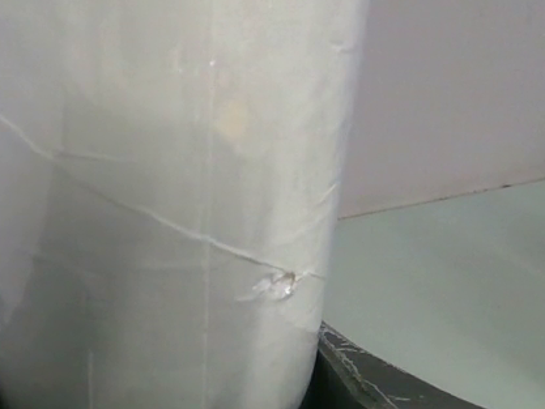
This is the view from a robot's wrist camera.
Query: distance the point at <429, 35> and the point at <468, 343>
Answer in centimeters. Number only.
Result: 37.0
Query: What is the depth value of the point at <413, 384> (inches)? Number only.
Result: 3.8
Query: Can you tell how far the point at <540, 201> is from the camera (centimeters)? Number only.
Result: 79.0
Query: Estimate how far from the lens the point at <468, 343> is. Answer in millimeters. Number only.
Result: 507
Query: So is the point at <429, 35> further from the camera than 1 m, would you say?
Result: no
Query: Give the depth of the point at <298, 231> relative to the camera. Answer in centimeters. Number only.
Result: 7.9
